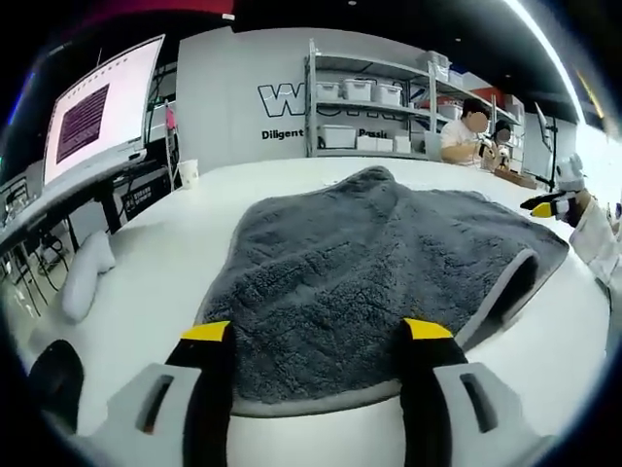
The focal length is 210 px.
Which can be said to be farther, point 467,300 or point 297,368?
point 467,300

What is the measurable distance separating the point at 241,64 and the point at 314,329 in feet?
9.634

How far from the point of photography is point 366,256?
0.563ft

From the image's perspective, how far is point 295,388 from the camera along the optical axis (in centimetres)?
8.4

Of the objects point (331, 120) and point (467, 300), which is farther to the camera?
point (331, 120)

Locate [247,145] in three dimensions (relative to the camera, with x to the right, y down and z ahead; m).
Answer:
(-0.861, -1.121, 2.355)

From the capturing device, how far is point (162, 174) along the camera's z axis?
1.952 m

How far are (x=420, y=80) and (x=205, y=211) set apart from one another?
3.169 metres

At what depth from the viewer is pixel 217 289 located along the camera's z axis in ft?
0.449

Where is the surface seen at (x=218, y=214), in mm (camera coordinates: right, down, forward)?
(-159, -31, 311)

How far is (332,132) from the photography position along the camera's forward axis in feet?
7.015

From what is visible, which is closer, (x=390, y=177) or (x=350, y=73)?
(x=390, y=177)

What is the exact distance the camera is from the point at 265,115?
2.252 metres

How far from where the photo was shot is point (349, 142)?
7.320 feet

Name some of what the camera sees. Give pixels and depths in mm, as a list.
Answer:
- broad white smooth worktop (146, 272): 167 mm
- white paper cup (189, 172): 509 mm
- thick grey plush towel (369, 282): 139 mm

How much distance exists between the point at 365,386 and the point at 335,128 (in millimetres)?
2408

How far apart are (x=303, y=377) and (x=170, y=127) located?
2709 millimetres

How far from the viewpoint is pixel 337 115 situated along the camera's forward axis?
2.397 metres
